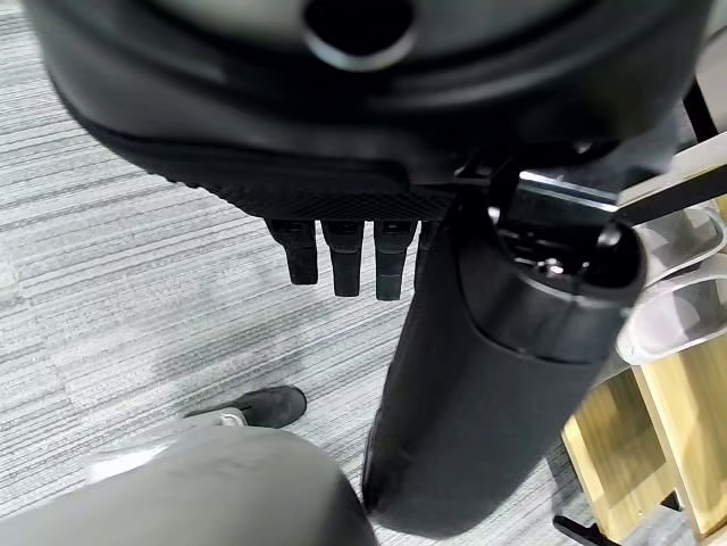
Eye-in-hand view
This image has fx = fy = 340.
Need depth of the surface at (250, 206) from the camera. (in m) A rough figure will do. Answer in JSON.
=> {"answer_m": 0.08}
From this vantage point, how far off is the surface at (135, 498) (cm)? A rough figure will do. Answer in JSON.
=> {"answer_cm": 7}
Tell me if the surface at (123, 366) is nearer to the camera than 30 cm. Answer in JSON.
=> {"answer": false}
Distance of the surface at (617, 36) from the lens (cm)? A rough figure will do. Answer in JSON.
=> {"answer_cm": 4}
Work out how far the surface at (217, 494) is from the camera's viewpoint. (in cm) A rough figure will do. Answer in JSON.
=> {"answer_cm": 9}
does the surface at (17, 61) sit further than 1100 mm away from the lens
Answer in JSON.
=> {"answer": false}
